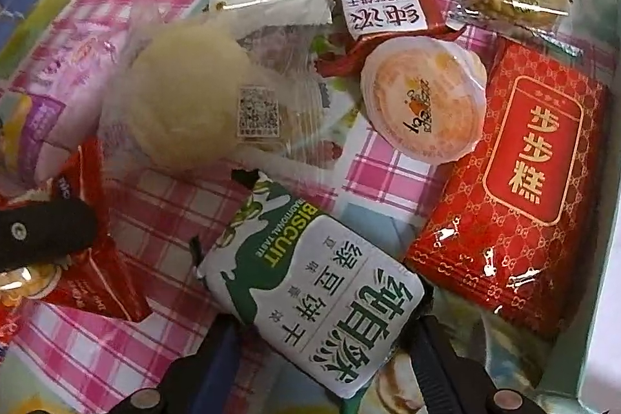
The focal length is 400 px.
1. Relative to the red packet @ (x=516, y=183), which way is the green biscuit packet @ (x=315, y=287) in the photo: right or left?
Left
2. Which direction on screen, down or up, brings the green biscuit packet @ (x=315, y=287) to the red packet @ (x=516, y=183)?
Up
3. Is a finger opening of 10 centimeters wide enough for the green biscuit packet @ (x=315, y=287)? (yes/no)
Yes
